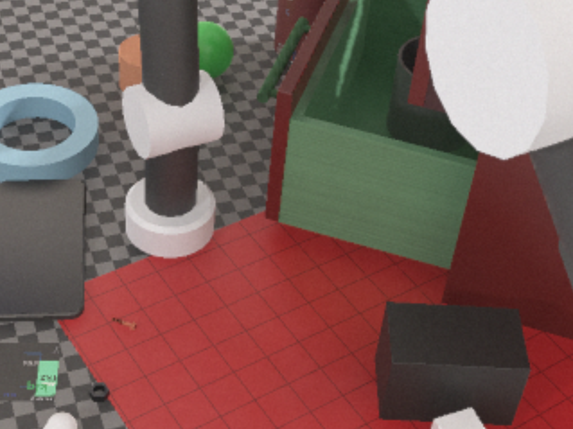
Tell me how far into the scene point (329,83) sits, measured from the camera.
Approximately 100.6 cm
Tell me how far into the scene the phone near (36,252) sits, measured from the camera.
Approximately 95.0 cm
Tell me how far into the scene point (20,31) sits, measured from the camera.
Approximately 118.2 cm
Tell me how far into the scene point (563,316) sits, measured from the camera.
Approximately 92.9 cm
Tell me how far into the scene point (444,218) sits, measured from the camera.
Approximately 93.1 cm
Tell me how far into the scene point (485,255) sits, measured from the camera.
Approximately 91.1 cm
Judging by depth only, is point (528,225) nearer to the viewer than point (78,167)? True or false?
True
